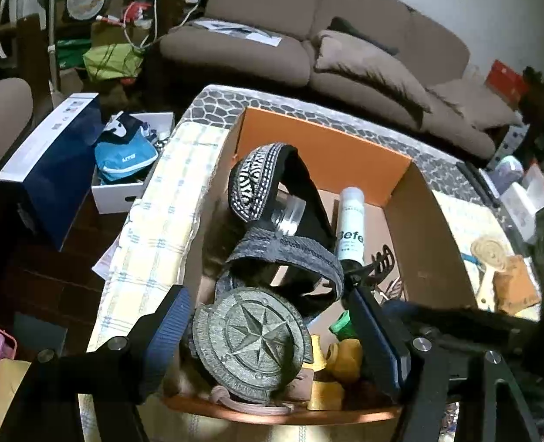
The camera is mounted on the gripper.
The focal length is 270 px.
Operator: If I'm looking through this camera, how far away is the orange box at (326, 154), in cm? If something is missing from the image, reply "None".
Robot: approx. 33.2 centimetres
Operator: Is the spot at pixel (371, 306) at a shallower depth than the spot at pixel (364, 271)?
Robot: yes
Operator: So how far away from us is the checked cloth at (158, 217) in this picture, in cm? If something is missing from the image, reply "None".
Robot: approx. 27.2 centimetres
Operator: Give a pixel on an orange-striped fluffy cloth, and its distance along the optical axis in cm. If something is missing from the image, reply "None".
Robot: None
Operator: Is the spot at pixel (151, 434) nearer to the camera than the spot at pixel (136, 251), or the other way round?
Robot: the spot at pixel (151, 434)
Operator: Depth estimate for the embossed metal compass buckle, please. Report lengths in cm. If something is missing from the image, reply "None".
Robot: approx. 14.9 centimetres
